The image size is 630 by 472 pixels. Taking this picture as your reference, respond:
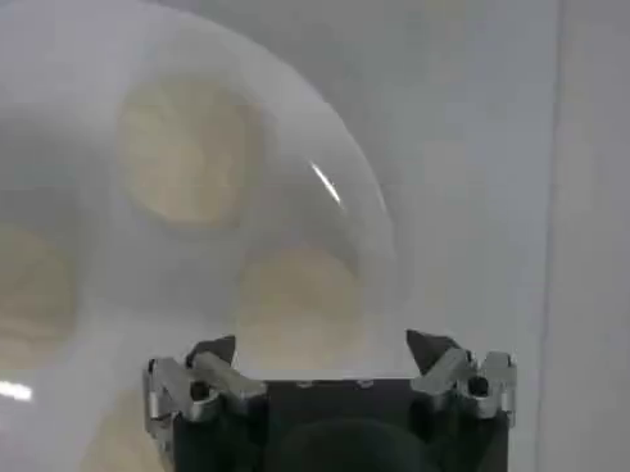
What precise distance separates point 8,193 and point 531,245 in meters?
0.393

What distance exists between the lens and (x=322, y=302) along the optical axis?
28.5cm

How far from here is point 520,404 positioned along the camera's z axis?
0.363 metres

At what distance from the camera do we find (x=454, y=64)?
1.153ft

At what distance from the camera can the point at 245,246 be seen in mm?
265

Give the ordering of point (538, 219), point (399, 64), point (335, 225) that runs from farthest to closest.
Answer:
point (538, 219), point (399, 64), point (335, 225)

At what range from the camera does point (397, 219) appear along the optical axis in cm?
31.8

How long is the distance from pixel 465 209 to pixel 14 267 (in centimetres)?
31.4

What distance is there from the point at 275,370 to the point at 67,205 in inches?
6.19

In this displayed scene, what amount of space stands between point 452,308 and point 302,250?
0.140 meters

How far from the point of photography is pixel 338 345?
289 millimetres

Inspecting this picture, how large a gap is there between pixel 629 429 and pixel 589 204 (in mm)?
200

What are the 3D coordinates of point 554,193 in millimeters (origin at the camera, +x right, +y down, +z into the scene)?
(221, -39, 389)

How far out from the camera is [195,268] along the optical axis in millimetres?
252

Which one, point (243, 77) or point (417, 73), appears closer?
point (243, 77)

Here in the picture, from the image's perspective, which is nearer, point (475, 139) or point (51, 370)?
point (51, 370)

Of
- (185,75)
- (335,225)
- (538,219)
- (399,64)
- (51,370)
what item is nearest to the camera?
(51,370)

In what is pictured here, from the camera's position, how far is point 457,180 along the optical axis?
34.6cm

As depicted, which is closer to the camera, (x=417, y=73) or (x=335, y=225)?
(x=335, y=225)

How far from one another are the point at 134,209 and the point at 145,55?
8.8 centimetres

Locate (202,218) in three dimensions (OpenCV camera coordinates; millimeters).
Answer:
(-69, -10, 254)

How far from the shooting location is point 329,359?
11.24 inches

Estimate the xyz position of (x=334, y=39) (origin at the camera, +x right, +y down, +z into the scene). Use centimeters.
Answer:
(1.4, -14.2, 30.4)
